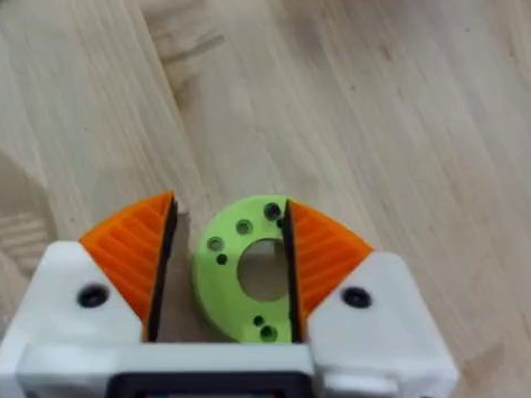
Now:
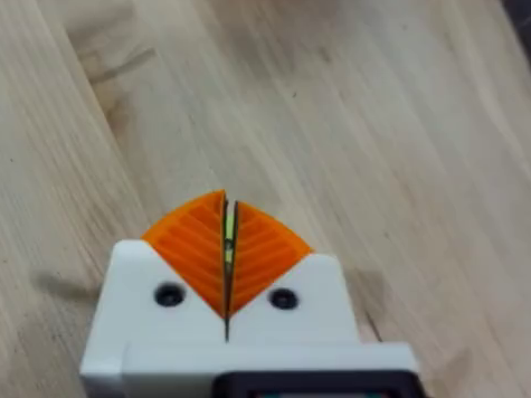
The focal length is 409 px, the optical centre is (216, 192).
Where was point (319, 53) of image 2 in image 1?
[380, 50]
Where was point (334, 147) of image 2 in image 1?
[388, 141]
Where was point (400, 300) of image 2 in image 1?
[440, 293]
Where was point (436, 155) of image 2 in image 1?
[487, 158]
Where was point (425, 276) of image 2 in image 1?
[466, 273]
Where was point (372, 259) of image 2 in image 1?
[416, 252]
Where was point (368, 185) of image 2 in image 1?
[418, 180]
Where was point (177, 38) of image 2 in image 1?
[244, 26]
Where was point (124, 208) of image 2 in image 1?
[185, 182]
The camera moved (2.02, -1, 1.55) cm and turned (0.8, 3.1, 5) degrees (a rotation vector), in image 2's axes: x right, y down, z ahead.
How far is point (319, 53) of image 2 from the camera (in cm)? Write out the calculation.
In image 1: (380, 50)
Lens distortion: small
Corrected for the turn = (380, 50) rotated by (-0.8, -3.1, -5) degrees = (342, 47)
Shift in x = 342 - 319 = 23 px
Pixels from centre = 342 - 216 = 126 px
Depth = (focal length * move right - pixels from centre * move ahead) / shift = (409 * 2.02 - 126 * 1.55) / 23 = (826.18 - 195.3) / 23 = 630.88 / 23 = 27.4 cm
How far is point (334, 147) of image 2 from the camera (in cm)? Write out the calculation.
In image 1: (388, 141)
Lens distortion: small
Corrected for the turn = (388, 141) rotated by (-0.8, -3.1, -5) degrees = (358, 134)
Shift in x = 358 - 334 = 24 px
Pixels from centre = 358 - 216 = 142 px
Depth = (focal length * move right - pixels from centre * move ahead) / shift = (409 * 2.02 - 142 * 1.55) / 24 = (826.18 - 220.1) / 24 = 606.08 / 24 = 25.3 cm
